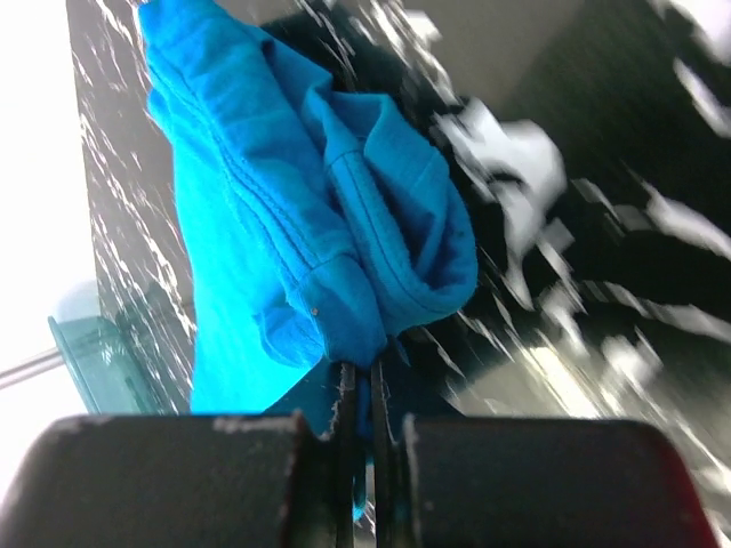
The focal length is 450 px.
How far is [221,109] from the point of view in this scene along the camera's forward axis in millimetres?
132

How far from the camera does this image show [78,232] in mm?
593

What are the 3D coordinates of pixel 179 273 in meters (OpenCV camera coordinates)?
(-0.158, -0.005, 0.370)

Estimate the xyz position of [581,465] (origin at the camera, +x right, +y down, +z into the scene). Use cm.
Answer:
(1.5, 1.3, 3.2)

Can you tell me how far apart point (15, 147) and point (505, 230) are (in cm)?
50.7

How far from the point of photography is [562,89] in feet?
0.339

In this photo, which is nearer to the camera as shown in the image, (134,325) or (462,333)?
(462,333)

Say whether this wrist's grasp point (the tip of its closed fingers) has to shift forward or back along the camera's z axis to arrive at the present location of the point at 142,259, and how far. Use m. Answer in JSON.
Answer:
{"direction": "forward", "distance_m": 0.302}

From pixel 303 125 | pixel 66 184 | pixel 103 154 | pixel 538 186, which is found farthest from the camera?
pixel 66 184

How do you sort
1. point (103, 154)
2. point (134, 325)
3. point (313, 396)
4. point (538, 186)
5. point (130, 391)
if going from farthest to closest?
point (130, 391), point (134, 325), point (103, 154), point (538, 186), point (313, 396)

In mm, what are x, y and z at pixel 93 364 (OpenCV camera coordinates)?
(-493, 153, 789)

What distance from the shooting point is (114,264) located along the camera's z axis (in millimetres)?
561

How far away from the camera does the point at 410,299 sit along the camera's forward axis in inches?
4.72

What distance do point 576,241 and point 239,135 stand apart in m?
0.097

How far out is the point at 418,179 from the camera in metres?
0.125

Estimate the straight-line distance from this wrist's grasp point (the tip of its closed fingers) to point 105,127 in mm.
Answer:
367

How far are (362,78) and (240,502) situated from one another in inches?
5.65

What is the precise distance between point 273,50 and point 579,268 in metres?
0.119

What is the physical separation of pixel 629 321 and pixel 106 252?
61.9 cm

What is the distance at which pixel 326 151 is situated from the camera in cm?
13.0

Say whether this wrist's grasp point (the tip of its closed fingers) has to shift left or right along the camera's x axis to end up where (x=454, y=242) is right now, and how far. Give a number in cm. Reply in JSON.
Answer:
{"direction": "right", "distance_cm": 2.6}

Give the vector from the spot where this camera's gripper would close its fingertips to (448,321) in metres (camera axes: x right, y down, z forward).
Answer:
(0.029, -0.004, 0.008)

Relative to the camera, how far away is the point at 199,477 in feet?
0.104

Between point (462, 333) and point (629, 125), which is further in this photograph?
point (462, 333)

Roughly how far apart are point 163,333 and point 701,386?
49.9 cm

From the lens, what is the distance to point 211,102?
0.133 m
